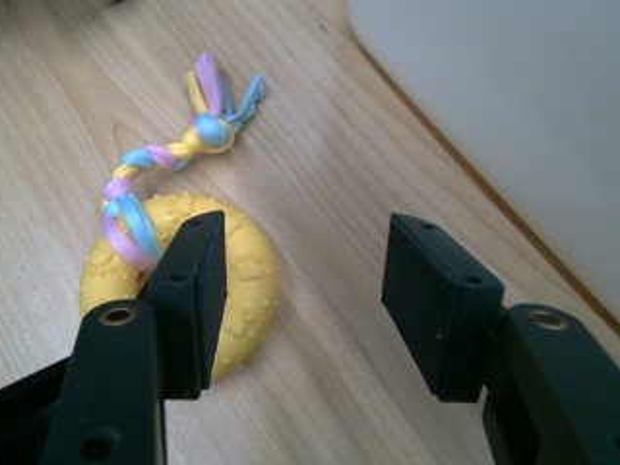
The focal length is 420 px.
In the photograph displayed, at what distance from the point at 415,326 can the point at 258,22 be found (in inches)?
6.81

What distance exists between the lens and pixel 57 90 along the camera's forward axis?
18.8 cm

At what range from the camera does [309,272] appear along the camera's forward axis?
0.523ft

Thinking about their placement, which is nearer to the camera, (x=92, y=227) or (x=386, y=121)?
(x=92, y=227)

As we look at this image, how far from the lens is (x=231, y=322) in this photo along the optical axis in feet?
0.434

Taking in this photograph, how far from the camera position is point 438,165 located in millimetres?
177

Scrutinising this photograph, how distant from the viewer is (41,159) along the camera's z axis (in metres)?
0.175

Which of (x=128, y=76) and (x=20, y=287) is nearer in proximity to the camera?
(x=20, y=287)

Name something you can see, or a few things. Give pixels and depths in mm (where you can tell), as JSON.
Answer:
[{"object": "braid", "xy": [154, 161], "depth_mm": 159}, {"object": "ring", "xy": [254, 281]}]

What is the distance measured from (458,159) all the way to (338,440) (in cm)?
11.8

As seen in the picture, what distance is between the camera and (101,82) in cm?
19.0

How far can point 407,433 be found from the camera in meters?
0.141

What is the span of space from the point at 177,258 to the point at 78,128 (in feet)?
0.449

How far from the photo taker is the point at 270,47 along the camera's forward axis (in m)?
0.198

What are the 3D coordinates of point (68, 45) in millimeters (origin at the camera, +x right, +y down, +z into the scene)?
(-120, -93, 198)

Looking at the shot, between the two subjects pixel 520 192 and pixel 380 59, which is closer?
pixel 520 192

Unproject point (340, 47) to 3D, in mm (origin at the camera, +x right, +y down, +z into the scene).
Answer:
(14, -87, 199)

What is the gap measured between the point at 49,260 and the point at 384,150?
0.470ft
